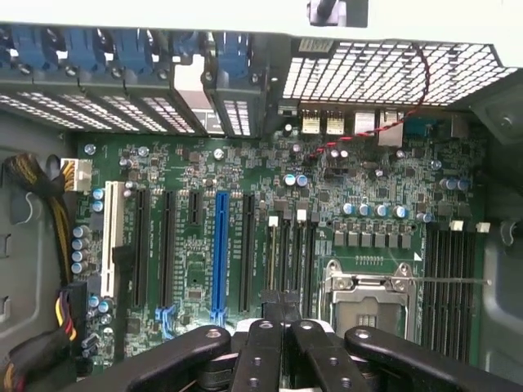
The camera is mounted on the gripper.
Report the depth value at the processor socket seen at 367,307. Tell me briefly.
It's roughly 25.0 centimeters from the lens.
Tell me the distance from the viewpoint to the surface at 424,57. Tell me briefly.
It's 13.4 centimeters away.
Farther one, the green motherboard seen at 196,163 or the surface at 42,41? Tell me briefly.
The green motherboard seen at 196,163 is farther.
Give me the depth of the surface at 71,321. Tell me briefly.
Looks like 21.5 centimeters.
